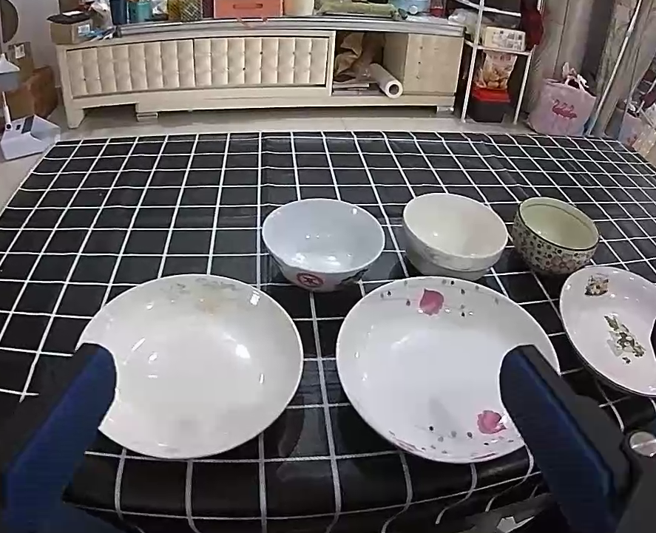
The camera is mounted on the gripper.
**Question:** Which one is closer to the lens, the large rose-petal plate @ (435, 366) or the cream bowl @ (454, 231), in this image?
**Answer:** The large rose-petal plate.

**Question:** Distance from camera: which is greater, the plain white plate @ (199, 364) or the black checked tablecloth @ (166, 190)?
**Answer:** The black checked tablecloth.

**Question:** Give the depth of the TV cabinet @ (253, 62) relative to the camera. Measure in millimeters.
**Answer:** Approx. 1605 mm.

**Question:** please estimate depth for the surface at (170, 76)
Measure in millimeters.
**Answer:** Approx. 1570 mm.

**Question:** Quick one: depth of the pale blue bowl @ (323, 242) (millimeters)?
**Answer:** Approx. 444 mm.

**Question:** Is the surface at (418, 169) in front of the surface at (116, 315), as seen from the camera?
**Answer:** No.

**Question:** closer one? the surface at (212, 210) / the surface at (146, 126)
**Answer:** The surface at (212, 210).

